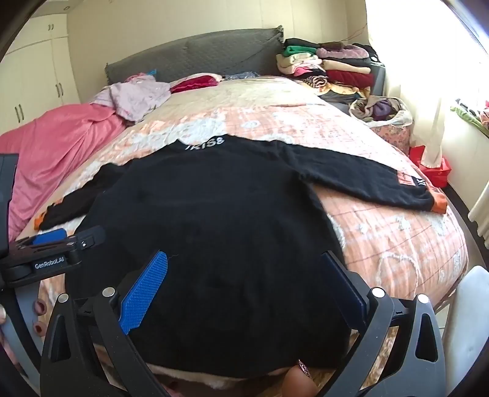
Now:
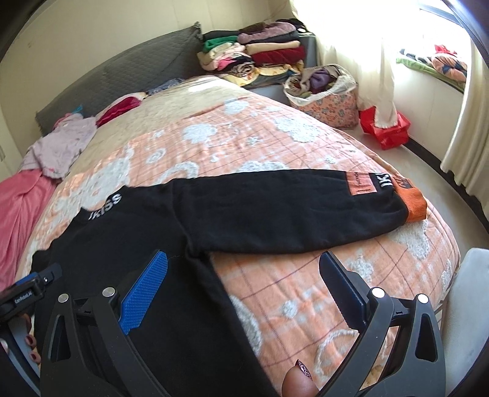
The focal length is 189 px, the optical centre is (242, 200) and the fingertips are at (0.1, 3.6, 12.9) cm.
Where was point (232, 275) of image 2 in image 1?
[326, 200]
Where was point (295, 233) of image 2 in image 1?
[366, 189]
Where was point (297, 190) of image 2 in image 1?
[366, 169]
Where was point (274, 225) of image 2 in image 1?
[353, 182]
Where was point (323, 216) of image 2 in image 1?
[382, 187]
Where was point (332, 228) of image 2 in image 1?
[386, 195]
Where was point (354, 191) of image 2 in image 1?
[401, 181]
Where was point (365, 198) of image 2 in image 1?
[407, 187]
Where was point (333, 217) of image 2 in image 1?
[387, 189]
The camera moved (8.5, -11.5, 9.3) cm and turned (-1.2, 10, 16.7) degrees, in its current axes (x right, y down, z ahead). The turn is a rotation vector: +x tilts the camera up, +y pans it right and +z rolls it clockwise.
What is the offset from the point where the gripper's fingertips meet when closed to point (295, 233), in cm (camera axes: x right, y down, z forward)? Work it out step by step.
Same point in image 1: (366, 189)
Lens distortion: too large to triangulate
Depth by eye ≈ 20.9 cm
Right of the camera ≈ 6.1 cm
Down from the camera ≈ 3.8 cm
From the fingertips = (right, down, depth) − fingertips = (6.1, 3.8, 20.9) − (0.1, 3.6, 12.9) = (6.0, 0.2, 8.0) cm
Is that point where the fingertips would close? no
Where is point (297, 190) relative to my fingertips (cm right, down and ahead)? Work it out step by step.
Same point in image 1: (366, 169)
Lens distortion: too large to triangulate
Depth by eye ≈ 25.3 cm
Right of the camera ≈ 7.6 cm
Down from the camera ≈ -1.4 cm
From the fingertips = (right, down, depth) − fingertips = (7.6, -1.4, 25.3) − (0.1, 3.6, 12.9) = (7.5, -5.0, 12.4) cm
Is that point where the fingertips would close? no
